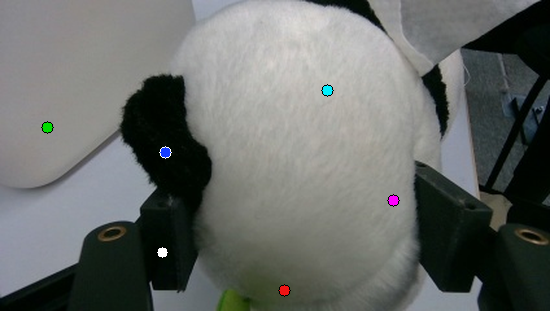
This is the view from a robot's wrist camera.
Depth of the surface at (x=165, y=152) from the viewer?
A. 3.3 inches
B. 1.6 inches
A.
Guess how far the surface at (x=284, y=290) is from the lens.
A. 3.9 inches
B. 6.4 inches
A.
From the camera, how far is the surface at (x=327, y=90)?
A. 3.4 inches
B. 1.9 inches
A.
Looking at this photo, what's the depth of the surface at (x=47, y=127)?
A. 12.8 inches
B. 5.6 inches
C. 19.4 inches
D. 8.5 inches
D.
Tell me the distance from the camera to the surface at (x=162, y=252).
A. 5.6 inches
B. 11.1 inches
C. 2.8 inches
C.
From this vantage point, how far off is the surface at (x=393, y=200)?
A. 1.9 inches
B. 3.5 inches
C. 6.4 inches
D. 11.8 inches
B.
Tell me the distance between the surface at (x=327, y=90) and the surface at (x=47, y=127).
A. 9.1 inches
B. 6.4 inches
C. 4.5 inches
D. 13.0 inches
A.
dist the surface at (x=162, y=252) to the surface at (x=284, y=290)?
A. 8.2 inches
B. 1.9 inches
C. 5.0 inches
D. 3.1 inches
B.
